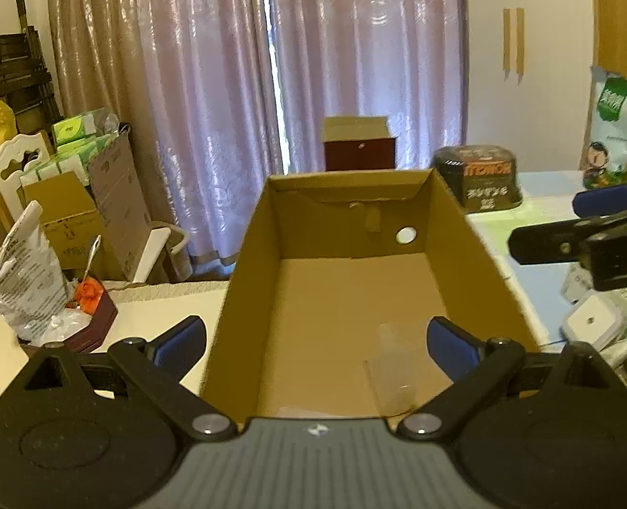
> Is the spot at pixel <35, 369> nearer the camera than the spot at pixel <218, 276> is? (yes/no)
yes
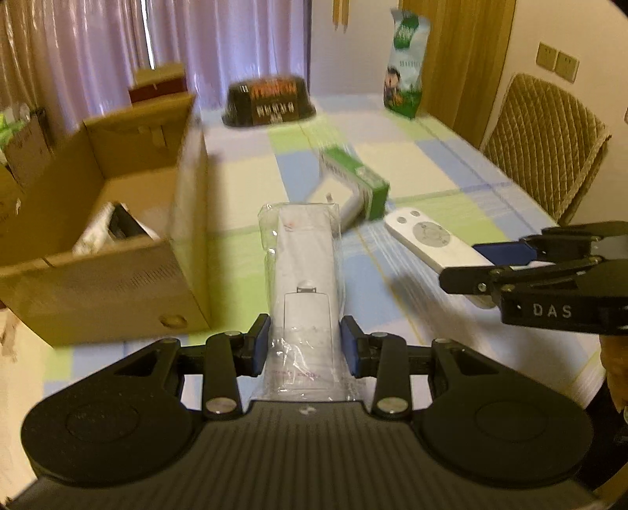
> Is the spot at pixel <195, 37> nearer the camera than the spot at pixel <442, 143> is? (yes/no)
no
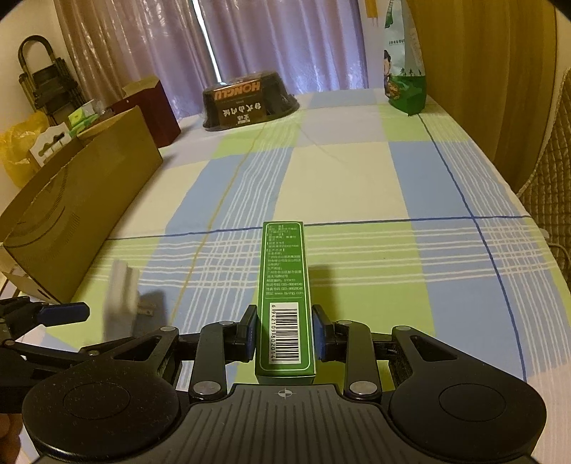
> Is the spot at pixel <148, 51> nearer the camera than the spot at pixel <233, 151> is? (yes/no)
no
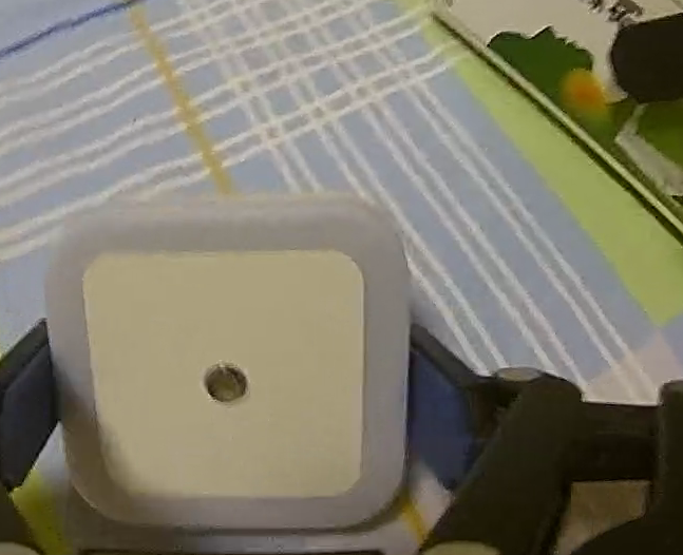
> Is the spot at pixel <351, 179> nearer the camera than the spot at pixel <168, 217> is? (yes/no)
no
